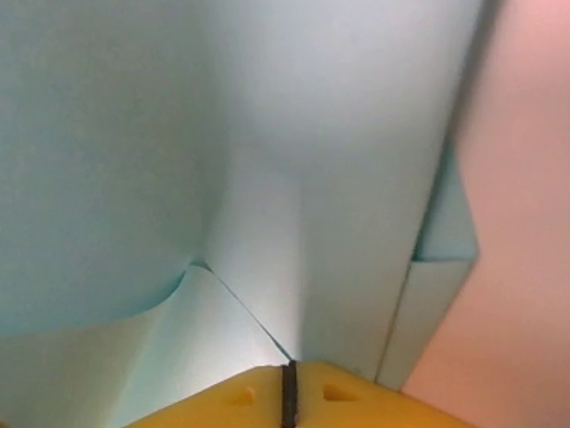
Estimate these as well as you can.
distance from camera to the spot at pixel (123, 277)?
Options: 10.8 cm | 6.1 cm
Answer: 10.8 cm
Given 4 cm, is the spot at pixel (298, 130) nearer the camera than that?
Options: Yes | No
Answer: No
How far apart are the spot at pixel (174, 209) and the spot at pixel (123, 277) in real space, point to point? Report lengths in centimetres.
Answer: 1.6 cm
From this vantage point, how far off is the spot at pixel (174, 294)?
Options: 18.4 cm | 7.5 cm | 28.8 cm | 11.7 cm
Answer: 11.7 cm
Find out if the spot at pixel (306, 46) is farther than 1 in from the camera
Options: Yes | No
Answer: Yes
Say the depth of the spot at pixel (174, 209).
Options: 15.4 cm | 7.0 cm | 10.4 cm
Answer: 10.4 cm
